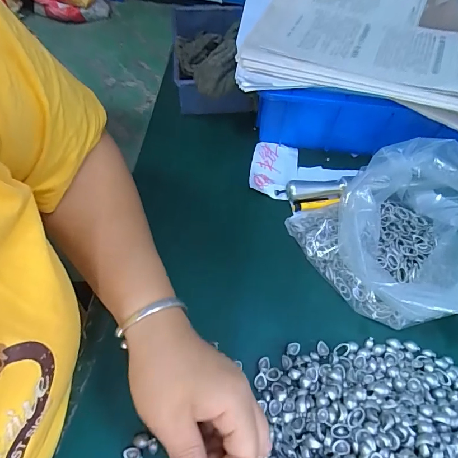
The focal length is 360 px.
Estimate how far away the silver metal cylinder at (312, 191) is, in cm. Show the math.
Opposite edges: (285, 191), (346, 185)
Actual span: about 6.7 cm
Span in the image = sqrt((346 - 285)^2 + (191 - 185)^2) = 61 px
Distance = focal length * actual span / span in the image = 360 * 6.7 / 61 = 39.5 cm
